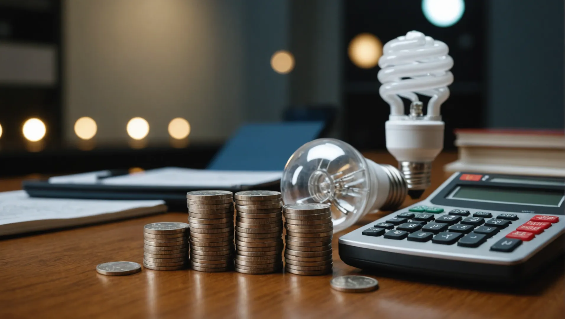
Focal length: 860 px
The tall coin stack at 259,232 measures 24 millimetres across.
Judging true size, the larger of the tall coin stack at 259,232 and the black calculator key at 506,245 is the tall coin stack.
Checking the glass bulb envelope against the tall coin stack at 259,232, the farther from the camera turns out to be the glass bulb envelope.
